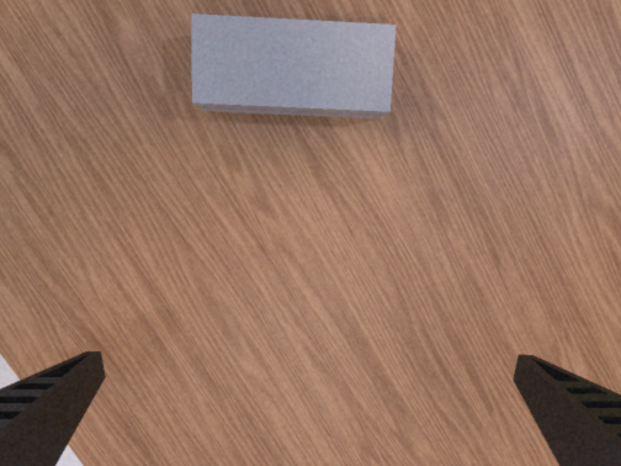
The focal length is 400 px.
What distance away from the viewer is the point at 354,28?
19.9cm

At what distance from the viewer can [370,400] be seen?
0.260m

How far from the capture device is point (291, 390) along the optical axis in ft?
0.843

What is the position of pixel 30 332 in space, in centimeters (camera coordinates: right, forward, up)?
(-17.3, 24.5, -6.1)

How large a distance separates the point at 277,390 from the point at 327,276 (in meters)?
0.081

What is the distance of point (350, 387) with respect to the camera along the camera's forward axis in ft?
0.848

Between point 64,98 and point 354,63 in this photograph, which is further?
point 64,98

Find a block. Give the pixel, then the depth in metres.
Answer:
[292,67], 0.201 metres

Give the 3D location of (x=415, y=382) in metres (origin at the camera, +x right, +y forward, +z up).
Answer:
(0.068, 0.260, -0.097)

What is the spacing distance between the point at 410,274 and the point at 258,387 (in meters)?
0.121

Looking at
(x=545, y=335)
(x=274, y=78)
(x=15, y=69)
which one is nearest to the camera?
(x=274, y=78)

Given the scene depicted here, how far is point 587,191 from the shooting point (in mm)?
245

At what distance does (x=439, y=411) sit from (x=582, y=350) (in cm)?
10.1

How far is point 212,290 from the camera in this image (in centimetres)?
24.5

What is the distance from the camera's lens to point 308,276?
0.808ft

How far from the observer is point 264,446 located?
0.262m

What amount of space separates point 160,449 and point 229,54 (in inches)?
9.64

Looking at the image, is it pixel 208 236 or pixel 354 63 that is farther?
pixel 208 236
